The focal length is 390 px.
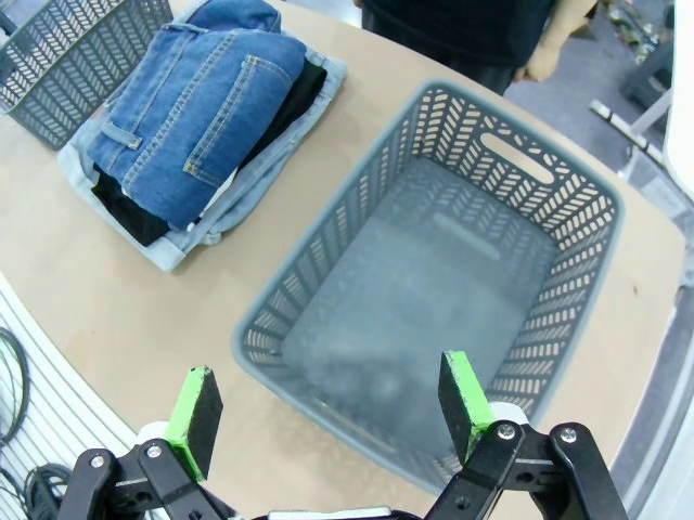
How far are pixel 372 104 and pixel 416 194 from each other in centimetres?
13.8

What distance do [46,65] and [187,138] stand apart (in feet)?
1.623

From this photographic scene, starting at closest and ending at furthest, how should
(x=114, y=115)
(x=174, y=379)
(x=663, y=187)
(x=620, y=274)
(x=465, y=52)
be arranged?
(x=114, y=115) → (x=174, y=379) → (x=620, y=274) → (x=465, y=52) → (x=663, y=187)

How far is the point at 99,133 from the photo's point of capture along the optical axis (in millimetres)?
326

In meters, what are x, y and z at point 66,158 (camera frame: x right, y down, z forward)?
(-0.359, -0.143, 0.401)

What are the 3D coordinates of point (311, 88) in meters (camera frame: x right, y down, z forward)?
(-0.038, -0.197, 0.396)

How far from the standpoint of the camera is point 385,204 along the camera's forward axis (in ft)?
1.393

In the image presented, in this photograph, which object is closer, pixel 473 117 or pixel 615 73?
pixel 473 117

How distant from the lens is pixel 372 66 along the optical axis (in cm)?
48.4

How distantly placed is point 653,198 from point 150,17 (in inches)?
76.32

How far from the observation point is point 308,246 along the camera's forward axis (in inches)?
11.70

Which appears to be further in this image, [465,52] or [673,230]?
[465,52]

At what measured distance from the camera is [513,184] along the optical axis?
15.28 inches

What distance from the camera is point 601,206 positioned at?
32.1cm

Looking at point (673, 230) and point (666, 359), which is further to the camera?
point (666, 359)

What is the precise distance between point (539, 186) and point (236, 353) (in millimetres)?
324

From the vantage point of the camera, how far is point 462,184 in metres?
0.431

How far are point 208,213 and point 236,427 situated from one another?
0.221 meters

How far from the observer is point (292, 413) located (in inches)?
14.66

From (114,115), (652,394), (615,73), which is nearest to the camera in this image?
(114,115)

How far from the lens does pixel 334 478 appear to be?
0.356m

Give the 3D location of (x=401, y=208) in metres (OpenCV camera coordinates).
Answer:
(0.060, -0.067, 0.423)

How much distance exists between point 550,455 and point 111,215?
1.543 feet
